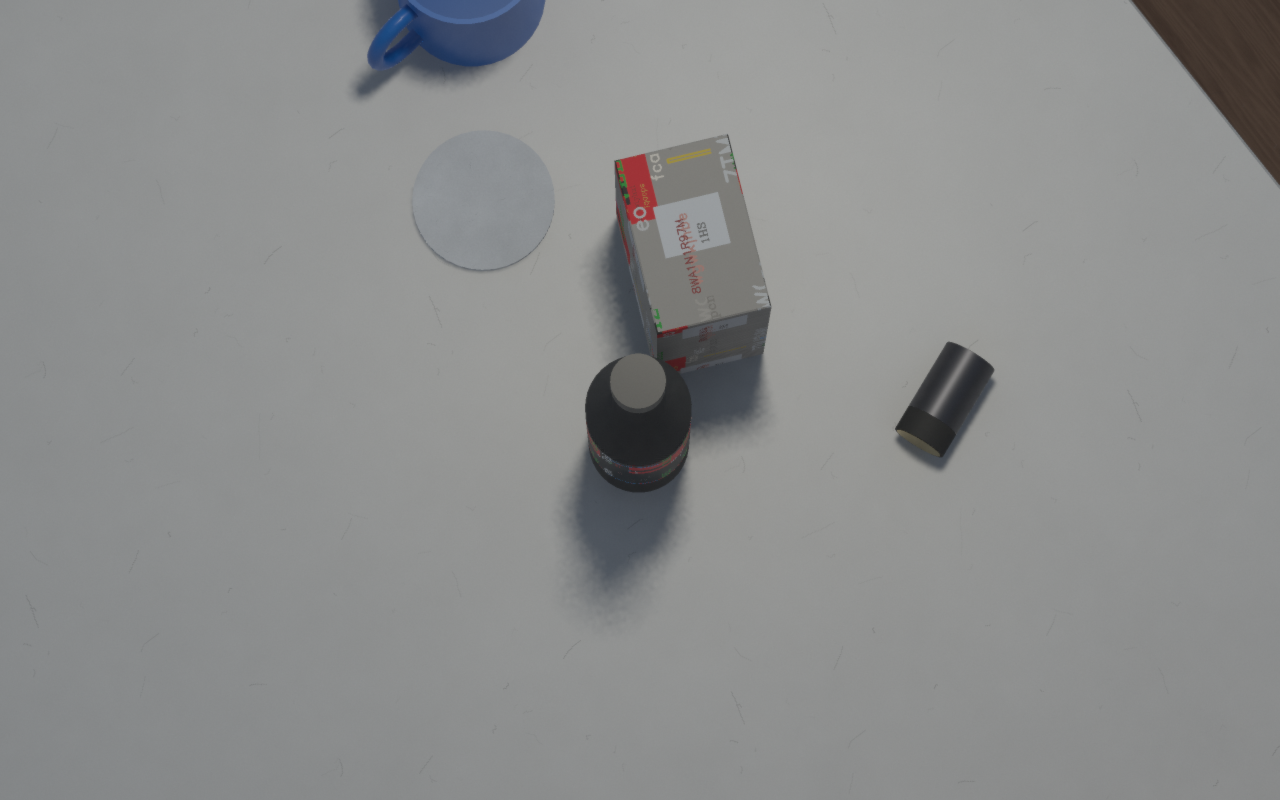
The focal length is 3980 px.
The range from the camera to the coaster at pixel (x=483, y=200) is 7.8 feet.
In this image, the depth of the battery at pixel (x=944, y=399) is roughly 7.7 feet.
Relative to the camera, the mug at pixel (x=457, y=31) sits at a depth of 7.6 feet.
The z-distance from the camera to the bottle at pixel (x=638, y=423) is 7.2 feet.
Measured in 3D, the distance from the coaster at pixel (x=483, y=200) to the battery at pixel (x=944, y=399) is 1.0 feet.
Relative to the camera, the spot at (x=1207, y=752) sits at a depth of 7.7 feet.
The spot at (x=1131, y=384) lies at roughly 7.8 feet from the camera.
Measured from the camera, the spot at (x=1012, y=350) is 7.8 feet away.
